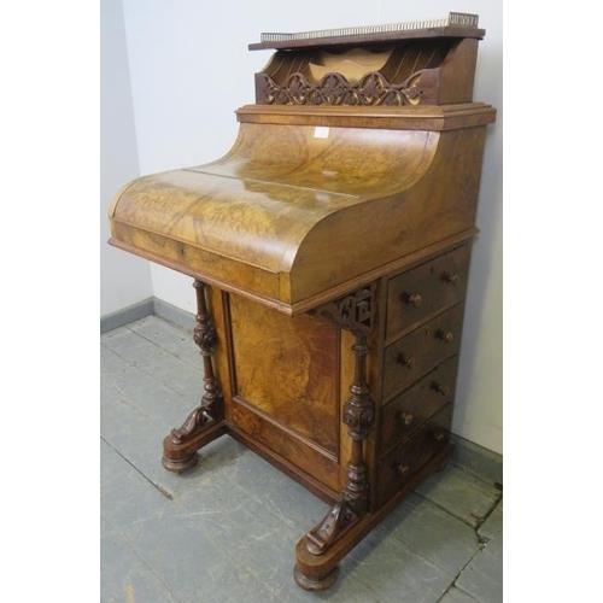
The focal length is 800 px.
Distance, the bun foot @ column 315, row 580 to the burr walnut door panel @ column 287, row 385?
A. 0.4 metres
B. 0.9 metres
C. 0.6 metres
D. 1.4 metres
A
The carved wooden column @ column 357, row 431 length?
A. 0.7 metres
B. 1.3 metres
A
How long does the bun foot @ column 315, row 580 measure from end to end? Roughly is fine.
0.1 metres
